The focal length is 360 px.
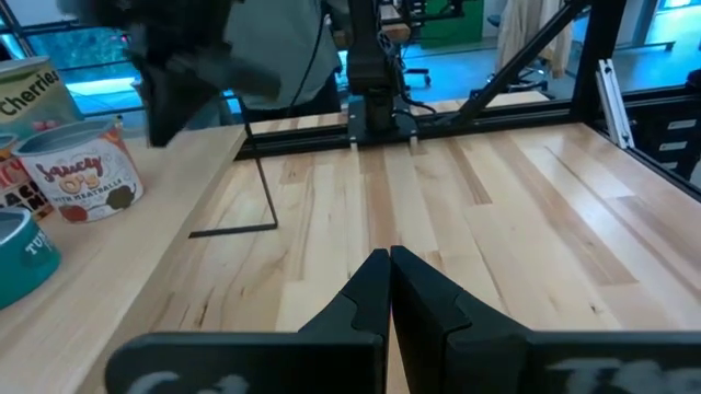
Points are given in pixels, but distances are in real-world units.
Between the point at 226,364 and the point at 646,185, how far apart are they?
0.59 meters

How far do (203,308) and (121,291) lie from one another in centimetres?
18.9

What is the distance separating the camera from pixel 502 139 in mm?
620

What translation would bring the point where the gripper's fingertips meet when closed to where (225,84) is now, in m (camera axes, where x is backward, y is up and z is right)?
(-0.117, 0.093, -0.093)

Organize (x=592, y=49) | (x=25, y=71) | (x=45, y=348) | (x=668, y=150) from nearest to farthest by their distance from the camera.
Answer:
(x=45, y=348) → (x=25, y=71) → (x=592, y=49) → (x=668, y=150)

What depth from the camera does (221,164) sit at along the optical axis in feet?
1.05

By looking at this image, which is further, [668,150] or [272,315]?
[668,150]

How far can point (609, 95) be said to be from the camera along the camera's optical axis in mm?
567

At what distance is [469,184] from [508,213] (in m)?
0.08

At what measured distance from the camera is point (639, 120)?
627 mm

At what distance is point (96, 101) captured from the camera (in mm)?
3371

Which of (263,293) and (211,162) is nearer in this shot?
(211,162)

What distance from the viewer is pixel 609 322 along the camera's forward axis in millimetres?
308

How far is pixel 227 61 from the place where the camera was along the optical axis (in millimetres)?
230

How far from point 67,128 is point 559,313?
0.44 metres

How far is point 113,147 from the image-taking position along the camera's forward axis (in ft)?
0.86

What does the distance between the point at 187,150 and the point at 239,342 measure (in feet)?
1.18

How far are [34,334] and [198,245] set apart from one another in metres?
0.29

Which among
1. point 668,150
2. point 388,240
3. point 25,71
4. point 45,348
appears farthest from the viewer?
point 668,150

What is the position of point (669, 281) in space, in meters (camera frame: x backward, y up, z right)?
(-0.336, -0.078, 0.302)

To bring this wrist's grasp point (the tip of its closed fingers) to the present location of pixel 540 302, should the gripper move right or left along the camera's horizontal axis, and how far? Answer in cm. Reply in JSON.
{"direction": "right", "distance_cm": 16.6}

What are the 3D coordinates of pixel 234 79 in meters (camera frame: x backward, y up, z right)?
(-0.224, 0.077, -0.076)

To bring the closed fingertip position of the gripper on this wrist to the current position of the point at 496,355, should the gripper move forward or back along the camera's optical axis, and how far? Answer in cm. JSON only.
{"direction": "back", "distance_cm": 6.8}

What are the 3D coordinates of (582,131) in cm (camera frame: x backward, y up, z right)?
(-61.1, 11.9, 39.7)

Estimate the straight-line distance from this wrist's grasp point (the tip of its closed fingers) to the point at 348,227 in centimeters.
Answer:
35.2

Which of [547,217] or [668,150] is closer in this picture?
[547,217]

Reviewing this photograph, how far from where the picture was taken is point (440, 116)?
0.67m
